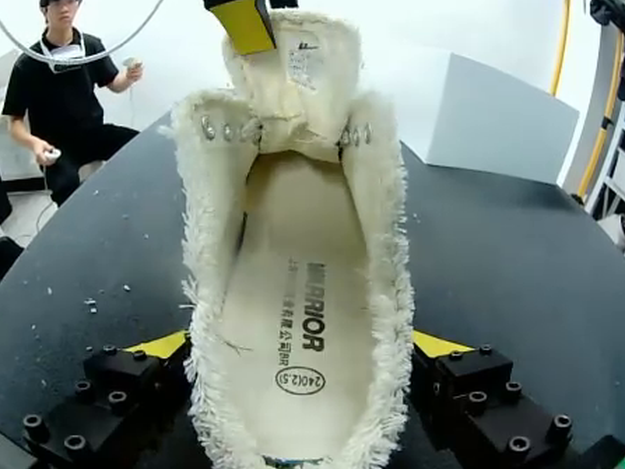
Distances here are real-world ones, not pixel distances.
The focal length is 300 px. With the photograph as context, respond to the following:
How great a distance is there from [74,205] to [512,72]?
1960 millimetres

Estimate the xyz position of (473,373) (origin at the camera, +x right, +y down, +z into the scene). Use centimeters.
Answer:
(4.4, 3.8, 6.6)

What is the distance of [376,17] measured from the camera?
3.800ft

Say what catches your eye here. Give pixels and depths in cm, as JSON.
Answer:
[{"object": "insole", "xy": [287, 304], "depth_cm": 12.3}, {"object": "tongue", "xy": [298, 74], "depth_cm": 15.6}]

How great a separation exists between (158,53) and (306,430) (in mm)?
1776

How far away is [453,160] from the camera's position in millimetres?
337

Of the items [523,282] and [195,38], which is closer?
[523,282]

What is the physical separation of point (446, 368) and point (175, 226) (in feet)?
0.614

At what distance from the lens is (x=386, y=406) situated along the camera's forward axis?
7.7 cm

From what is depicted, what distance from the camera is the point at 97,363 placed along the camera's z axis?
0.202ft

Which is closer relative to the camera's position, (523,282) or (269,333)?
(269,333)

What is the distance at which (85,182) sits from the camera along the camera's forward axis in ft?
0.770

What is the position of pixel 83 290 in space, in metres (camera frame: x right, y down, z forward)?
(-0.137, 0.034, 0.135)

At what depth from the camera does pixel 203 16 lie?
3.724ft

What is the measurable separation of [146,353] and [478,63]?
0.380 meters

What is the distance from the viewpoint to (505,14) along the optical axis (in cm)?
103.7

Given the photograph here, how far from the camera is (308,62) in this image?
15.1 centimetres

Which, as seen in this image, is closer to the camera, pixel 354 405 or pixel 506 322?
pixel 354 405
